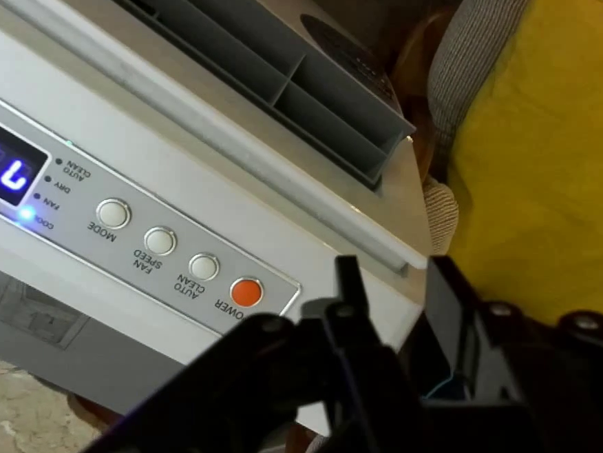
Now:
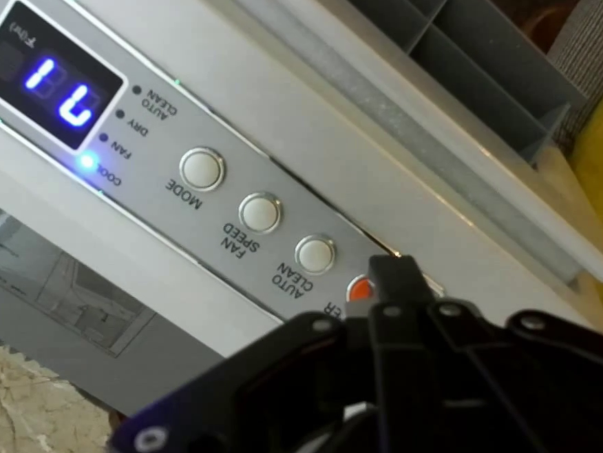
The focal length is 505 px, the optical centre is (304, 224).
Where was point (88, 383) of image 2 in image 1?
[44, 372]
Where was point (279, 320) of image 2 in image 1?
[184, 316]
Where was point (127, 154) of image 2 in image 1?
[55, 206]
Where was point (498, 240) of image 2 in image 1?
[336, 246]
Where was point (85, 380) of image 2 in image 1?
[41, 370]
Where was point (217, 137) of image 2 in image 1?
[122, 190]
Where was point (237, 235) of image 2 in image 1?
[144, 257]
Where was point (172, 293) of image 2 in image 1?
[100, 302]
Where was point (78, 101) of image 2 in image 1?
[15, 171]
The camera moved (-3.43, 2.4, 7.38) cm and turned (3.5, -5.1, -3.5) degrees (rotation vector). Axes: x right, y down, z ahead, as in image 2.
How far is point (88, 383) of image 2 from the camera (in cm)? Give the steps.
Same point in image 1: (44, 372)
Lens distortion: small
Corrected for the turn = (44, 372) rotated by (-3.5, 5.1, 3.5) degrees = (85, 385)
Disparity in x = 85 - 88 = -3 px, too small to triangulate
Estimated depth ≈ 27.2 cm
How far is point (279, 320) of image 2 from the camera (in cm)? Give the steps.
Same point in image 1: (184, 316)
Lens distortion: small
Corrected for the turn = (184, 316) rotated by (-3.5, 5.1, 3.5) degrees = (223, 340)
Disparity in x = 223 - 279 = -56 px
Pixels from centre = 223 - 304 = -81 px
Depth = (focal length * move right - pixels from centre * move ahead) / disparity = (505 * (-3.43) - (-81) * 7.38) / (-56) = (-1732.15 - (-597.78)) / (-56) = -1134.37 / (-56) = 20.3 cm
